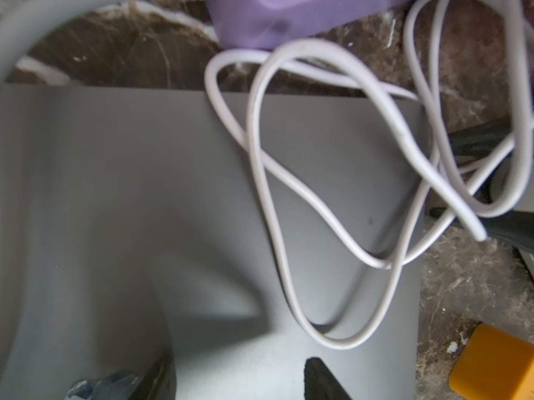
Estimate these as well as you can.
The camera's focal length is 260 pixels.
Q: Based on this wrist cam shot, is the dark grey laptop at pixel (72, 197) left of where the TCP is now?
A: yep
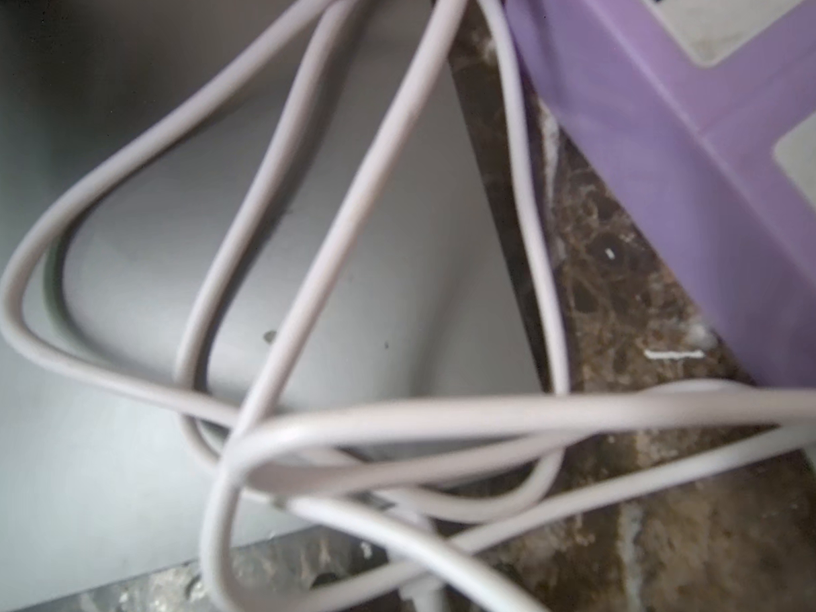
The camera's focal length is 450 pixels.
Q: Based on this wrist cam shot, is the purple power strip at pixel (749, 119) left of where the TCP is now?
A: nope
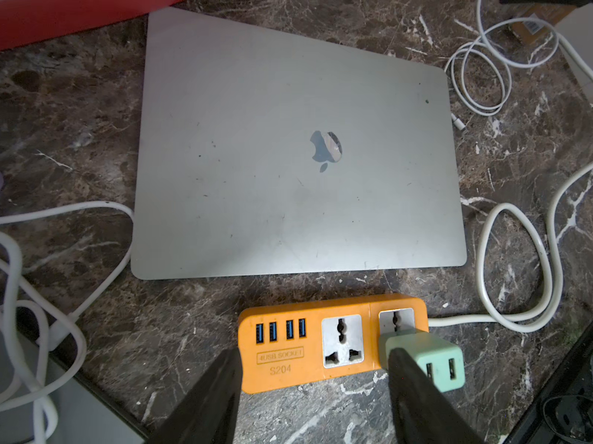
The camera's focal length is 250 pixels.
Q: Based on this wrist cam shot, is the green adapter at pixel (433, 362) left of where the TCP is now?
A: nope
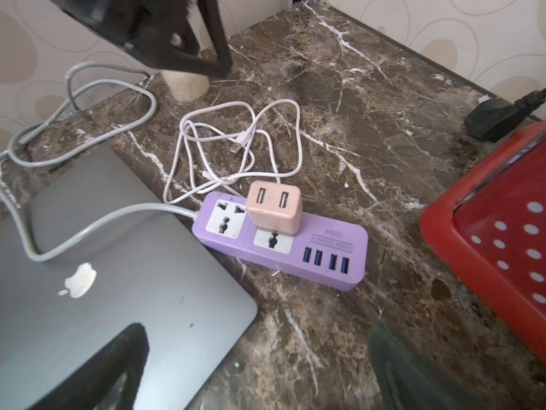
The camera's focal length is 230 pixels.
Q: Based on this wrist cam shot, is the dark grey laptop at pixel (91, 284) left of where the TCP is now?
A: yep
